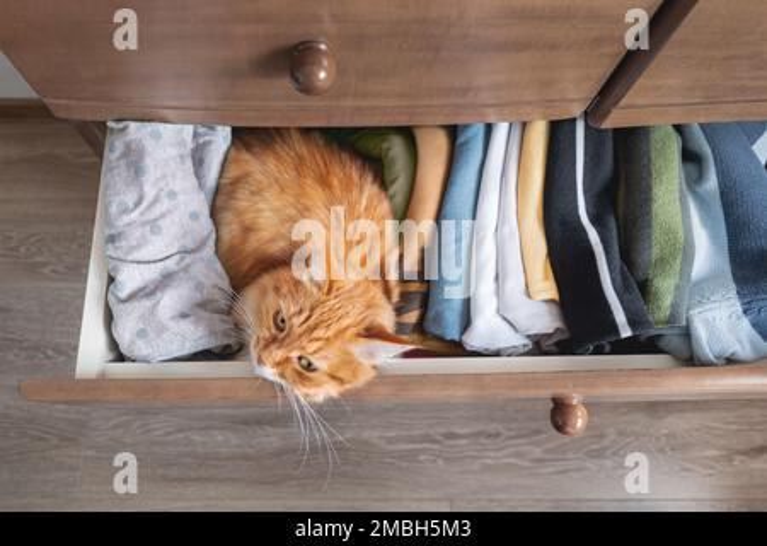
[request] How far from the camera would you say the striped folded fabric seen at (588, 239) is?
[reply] 132.4 cm
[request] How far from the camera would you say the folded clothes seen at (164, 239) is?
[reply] 135.1 cm
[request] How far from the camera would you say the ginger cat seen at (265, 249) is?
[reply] 136.2 cm
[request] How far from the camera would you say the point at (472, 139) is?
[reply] 137.1 cm
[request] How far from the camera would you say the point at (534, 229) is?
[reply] 133.7 cm
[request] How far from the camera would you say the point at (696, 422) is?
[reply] 172.9 cm
